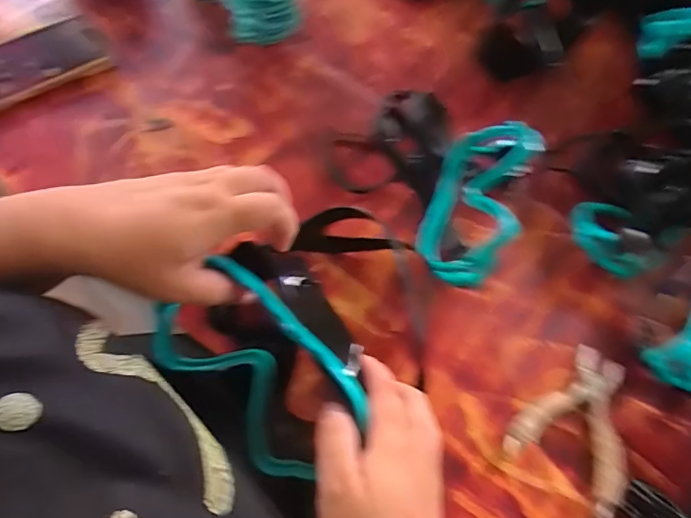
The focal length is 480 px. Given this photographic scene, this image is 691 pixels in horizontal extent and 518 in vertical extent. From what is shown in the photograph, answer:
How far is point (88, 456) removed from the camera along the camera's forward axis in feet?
0.72

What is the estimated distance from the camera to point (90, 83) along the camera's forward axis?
18.64 inches

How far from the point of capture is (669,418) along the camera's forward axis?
1.374 feet

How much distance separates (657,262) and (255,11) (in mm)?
480

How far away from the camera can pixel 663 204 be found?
0.49 meters

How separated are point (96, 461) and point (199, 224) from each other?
0.437 ft

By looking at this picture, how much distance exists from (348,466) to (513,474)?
0.590ft

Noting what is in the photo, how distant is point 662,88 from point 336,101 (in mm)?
350

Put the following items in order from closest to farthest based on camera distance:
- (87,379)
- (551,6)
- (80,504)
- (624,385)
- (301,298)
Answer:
(80,504) → (87,379) → (301,298) → (624,385) → (551,6)

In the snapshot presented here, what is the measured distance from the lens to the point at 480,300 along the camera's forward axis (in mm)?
437

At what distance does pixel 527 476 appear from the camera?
380 mm

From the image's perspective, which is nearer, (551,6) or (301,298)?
(301,298)

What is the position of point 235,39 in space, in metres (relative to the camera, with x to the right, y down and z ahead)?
(-0.120, -0.239, 0.522)

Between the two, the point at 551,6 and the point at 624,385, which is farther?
the point at 551,6

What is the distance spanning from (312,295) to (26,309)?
19.5 cm

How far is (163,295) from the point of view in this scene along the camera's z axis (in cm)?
29.2

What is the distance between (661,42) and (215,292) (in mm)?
539

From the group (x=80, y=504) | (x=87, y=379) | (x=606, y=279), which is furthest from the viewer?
(x=606, y=279)

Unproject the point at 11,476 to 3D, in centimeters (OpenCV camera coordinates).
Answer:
(-14.1, 9.2, 20.1)

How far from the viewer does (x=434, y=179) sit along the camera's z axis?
0.48 meters

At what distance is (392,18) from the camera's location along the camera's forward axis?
1.921 ft

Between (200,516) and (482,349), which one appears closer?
(200,516)

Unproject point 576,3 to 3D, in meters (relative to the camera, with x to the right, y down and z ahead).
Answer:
(0.284, -0.314, 0.594)
